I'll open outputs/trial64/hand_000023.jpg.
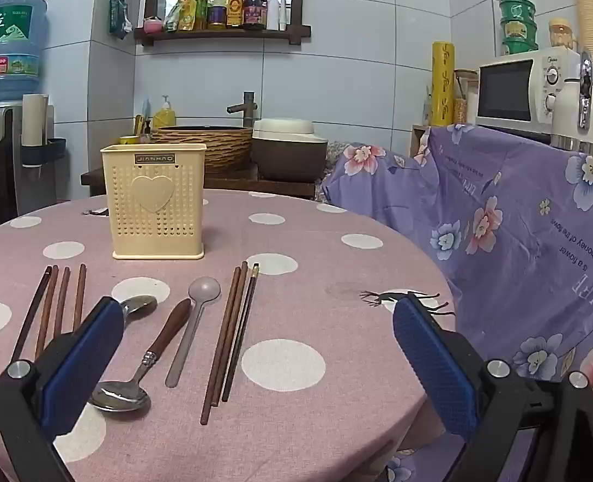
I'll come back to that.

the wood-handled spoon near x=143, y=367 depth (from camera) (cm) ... 24.9
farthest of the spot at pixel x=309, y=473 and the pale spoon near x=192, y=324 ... pale spoon near x=192, y=324
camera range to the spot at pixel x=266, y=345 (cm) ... 30.5
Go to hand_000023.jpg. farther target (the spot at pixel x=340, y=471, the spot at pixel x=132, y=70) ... spot at pixel x=132, y=70
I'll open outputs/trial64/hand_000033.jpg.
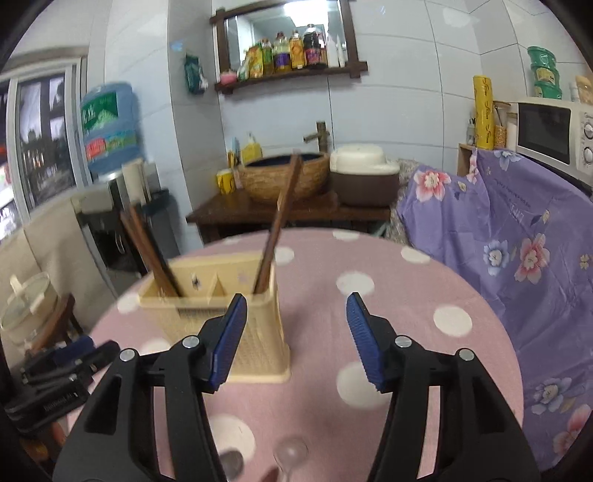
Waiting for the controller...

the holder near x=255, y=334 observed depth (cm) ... 20.4
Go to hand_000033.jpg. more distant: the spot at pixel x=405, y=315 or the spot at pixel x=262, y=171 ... spot at pixel x=262, y=171
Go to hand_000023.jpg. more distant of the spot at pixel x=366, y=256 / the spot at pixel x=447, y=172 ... spot at pixel x=447, y=172
